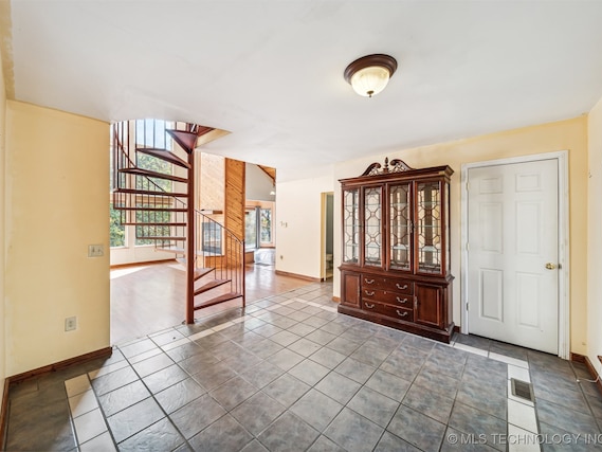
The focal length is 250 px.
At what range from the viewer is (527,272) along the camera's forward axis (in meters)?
2.80

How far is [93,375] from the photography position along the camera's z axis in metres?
2.32

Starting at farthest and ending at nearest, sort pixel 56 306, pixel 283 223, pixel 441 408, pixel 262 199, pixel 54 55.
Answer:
pixel 262 199
pixel 283 223
pixel 56 306
pixel 441 408
pixel 54 55

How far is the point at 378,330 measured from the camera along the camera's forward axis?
10.7ft

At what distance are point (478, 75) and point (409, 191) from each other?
1.55 meters

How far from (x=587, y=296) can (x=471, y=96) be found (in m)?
2.25

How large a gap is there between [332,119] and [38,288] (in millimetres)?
3192

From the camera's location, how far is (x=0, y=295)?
1.93 metres

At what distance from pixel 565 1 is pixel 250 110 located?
7.09 ft

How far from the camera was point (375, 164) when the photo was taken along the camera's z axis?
140 inches

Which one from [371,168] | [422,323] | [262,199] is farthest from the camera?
[262,199]

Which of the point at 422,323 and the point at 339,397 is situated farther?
the point at 422,323

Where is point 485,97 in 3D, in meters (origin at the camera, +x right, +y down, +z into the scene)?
(1.57, -1.09, 2.16)

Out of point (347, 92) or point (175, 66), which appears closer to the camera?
point (175, 66)

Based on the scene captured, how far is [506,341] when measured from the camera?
291 centimetres

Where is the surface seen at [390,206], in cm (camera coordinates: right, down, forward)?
(122, -26, 343)

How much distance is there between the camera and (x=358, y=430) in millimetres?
1724

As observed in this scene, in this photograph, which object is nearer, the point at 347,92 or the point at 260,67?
the point at 260,67

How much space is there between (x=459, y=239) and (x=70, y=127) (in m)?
4.41

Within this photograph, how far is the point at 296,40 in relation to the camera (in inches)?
58.9

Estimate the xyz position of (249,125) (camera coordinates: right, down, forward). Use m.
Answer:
(-0.57, -1.12, 2.83)

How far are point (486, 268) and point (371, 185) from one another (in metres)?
1.72

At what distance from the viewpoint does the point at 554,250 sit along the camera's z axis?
2.65 meters
